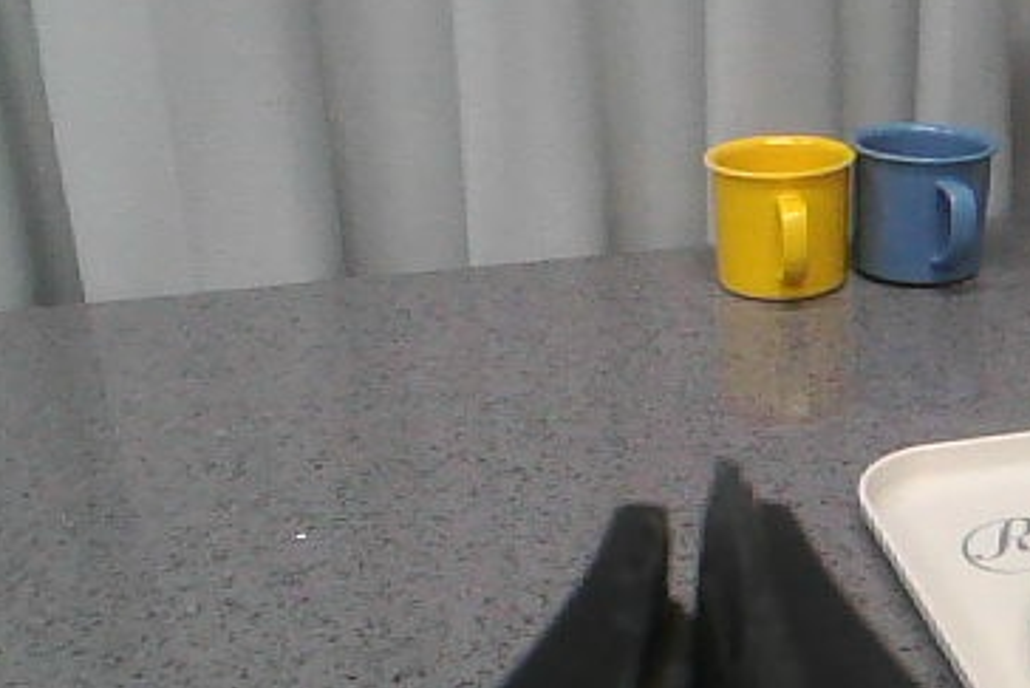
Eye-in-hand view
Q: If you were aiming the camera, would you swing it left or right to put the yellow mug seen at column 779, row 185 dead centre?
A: right
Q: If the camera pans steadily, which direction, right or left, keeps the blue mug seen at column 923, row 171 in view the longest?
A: right
